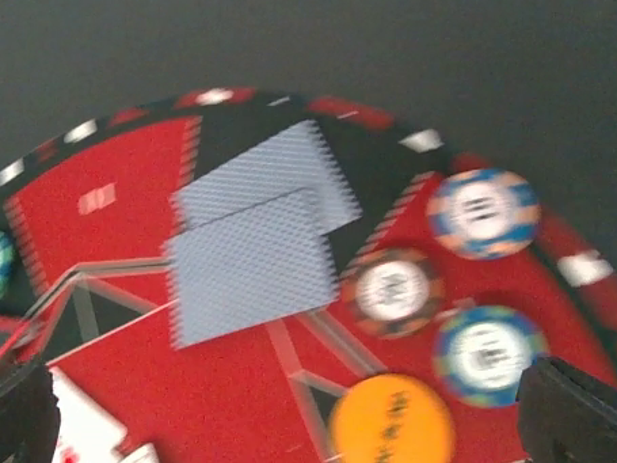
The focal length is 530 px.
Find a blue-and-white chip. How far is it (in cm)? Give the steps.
Pixel: (488, 344)
Edges: (457, 396), (512, 310)
Span in the image = √((512 − 457)² + (396 − 310)²) = 102 px
True span ≈ 4.2 cm
Depth = focal length × true span ÷ span in the image = 530 × 4.2 ÷ 102 = 21.8 cm
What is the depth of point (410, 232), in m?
0.258
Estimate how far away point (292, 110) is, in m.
0.304
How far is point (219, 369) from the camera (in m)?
0.265
